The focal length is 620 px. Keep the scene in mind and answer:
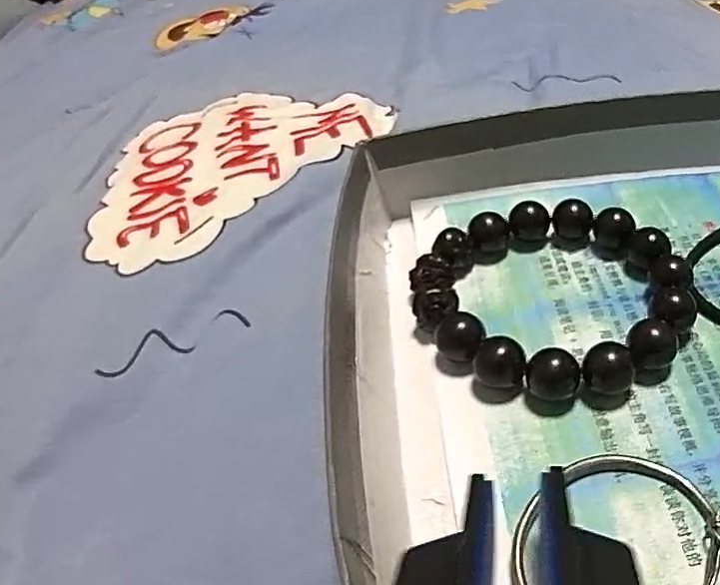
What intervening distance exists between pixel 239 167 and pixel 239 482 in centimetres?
17.0

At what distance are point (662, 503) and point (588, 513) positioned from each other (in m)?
0.018

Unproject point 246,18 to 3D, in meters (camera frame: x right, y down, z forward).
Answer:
(-0.115, -0.245, 0.516)

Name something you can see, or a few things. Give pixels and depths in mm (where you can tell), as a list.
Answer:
- shallow grey cardboard tray [346, 322]: 161 mm
- thin silver bangle [620, 532]

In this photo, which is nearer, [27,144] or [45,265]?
[45,265]

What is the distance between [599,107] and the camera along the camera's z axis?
0.684 ft

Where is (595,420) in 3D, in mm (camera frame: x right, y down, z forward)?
(59, 33, 146)

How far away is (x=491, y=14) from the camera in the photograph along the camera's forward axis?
42.1 cm

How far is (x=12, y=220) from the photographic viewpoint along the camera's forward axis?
11.76 inches

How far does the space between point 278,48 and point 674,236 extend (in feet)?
1.087

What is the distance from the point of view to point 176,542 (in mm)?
145

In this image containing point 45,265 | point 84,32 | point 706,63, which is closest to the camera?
point 45,265

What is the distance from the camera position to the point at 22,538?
153 mm

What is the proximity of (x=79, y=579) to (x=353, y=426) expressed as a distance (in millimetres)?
89

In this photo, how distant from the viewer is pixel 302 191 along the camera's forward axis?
0.256m

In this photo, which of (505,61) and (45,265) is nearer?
(45,265)

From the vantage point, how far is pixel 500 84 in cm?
31.1

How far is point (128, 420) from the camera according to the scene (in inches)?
7.05
